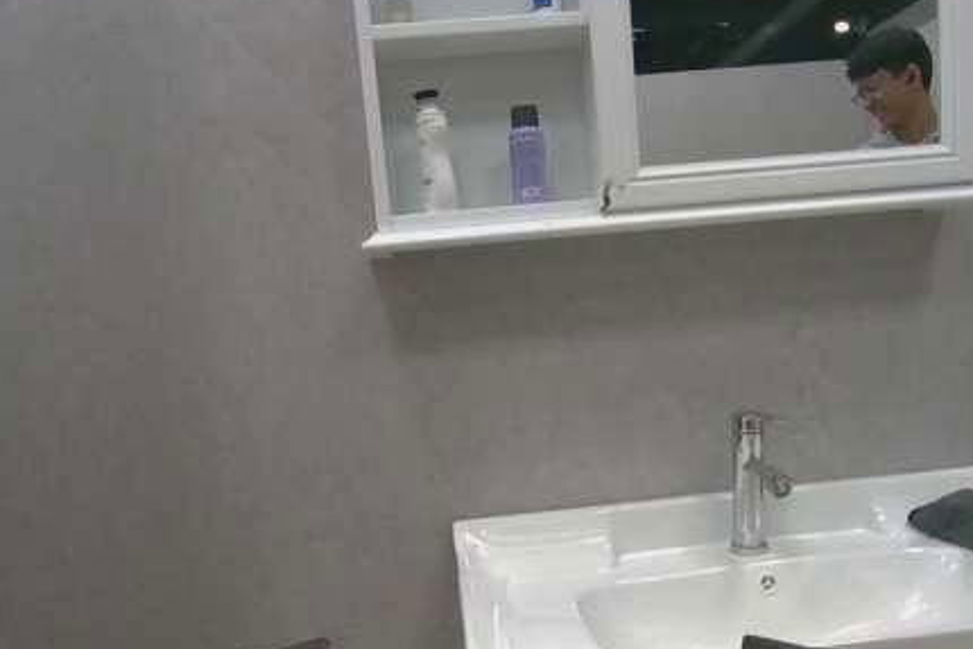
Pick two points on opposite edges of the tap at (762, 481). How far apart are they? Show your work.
Physical size ≈ 17.9 cm
Edges: (762, 412), (762, 550)
Apparent size = 550 - 412 = 138 px
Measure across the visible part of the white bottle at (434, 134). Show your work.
Physical size ≈ 13.4 cm
Edges: (432, 90), (440, 210)
Apparent size = sqrt((440 - 432)^2 + (210 - 90)^2) = 120 px
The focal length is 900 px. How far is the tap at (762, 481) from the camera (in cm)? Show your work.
Depth = focal length * physical size / apparent size = 900 * 17.9 / 138 = 116.7 cm
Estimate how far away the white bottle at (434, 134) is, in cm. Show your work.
Depth = focal length * physical size / apparent size = 900 * 13.4 / 120 = 100.5 cm
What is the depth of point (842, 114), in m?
1.067
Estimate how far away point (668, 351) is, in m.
1.158
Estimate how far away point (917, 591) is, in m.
1.068
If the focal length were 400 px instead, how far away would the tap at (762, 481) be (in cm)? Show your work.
Depth = focal length * physical size / apparent size = 400 * 17.9 / 138 = 51.9 cm
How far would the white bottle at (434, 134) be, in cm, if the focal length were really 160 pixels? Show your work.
Depth = focal length * physical size / apparent size = 160 * 13.4 / 120 = 17.9 cm
